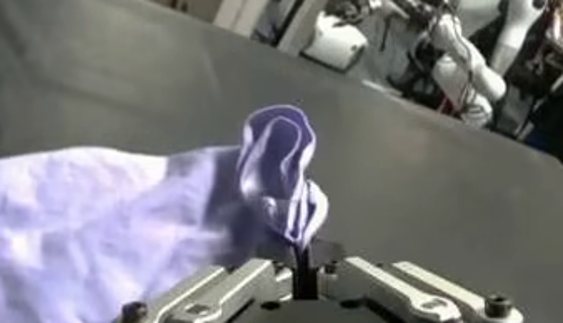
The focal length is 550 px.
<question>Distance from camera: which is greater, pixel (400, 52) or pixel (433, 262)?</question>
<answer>Pixel (400, 52).</answer>
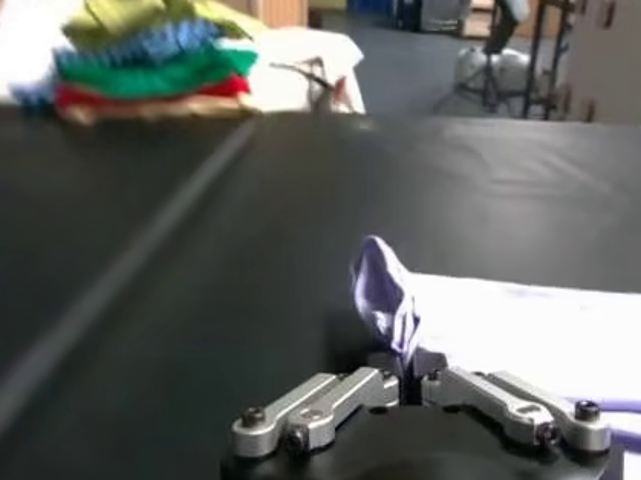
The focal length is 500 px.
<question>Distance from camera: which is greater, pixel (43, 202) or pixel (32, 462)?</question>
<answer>Pixel (43, 202).</answer>
